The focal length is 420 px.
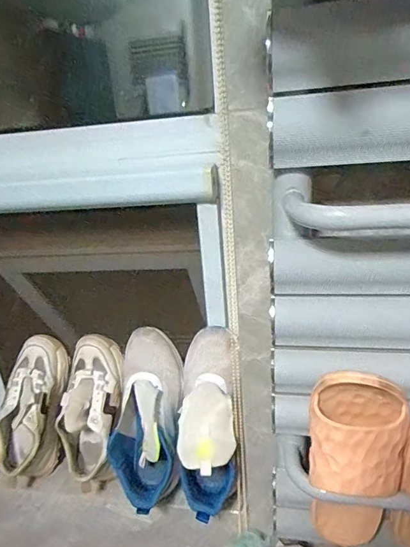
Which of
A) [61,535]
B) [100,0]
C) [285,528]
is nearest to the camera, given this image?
[285,528]

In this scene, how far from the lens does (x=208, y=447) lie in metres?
0.610

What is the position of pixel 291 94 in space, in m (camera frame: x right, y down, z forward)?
(0.075, -0.155, 0.382)

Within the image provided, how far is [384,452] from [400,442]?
0.020 metres

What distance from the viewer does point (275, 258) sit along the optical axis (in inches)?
17.23

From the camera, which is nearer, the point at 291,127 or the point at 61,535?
the point at 291,127

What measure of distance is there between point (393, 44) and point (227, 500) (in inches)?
27.10

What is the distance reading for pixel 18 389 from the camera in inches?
28.98

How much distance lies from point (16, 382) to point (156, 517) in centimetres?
35.1

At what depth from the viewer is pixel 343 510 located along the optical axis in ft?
1.703

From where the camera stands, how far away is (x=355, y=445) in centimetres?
42.9

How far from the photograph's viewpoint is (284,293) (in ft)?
1.488

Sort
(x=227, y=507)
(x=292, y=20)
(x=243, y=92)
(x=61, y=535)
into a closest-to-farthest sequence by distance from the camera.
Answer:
(x=292, y=20)
(x=243, y=92)
(x=227, y=507)
(x=61, y=535)

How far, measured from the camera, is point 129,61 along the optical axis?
81.45 inches

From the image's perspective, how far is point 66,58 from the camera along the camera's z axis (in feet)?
5.750

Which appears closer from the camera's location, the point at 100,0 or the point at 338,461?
the point at 338,461

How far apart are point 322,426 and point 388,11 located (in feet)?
1.245

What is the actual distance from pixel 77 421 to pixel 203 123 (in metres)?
0.522

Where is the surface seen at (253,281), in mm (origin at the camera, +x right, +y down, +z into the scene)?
(61, 11, 544)

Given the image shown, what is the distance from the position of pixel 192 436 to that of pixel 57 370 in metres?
0.302

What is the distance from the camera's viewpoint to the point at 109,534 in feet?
2.565

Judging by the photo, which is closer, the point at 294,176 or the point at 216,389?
the point at 294,176

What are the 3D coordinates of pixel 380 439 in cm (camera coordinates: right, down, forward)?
(18.0, 17.1, 43.1)
